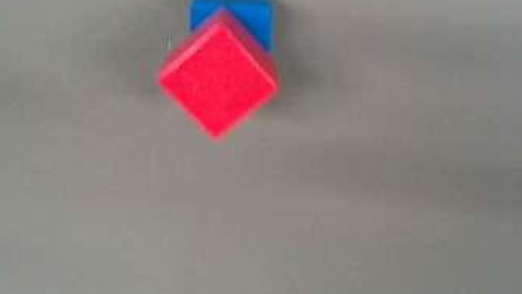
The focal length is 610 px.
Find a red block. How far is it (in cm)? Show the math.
Pixel: (219, 71)
Edge pixels: (187, 38), (251, 110)
Span in pixels = sqrt((251 - 187)**2 + (110 - 38)**2) = 96 px
True span ~ 5.4 cm
Distance = focal length * true span / span in pixels = 610 * 5.4 / 96 = 34.3 cm
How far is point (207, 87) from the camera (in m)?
0.344
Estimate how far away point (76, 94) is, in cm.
44.2
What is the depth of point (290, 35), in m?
0.426
